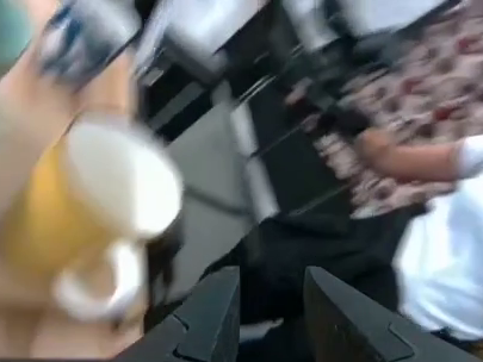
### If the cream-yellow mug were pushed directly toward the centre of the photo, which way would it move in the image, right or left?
right

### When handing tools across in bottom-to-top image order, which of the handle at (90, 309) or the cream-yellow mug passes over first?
the handle

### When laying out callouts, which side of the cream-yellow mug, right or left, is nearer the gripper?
right

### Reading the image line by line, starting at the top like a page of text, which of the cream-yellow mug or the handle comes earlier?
the cream-yellow mug

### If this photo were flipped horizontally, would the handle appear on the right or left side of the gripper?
right

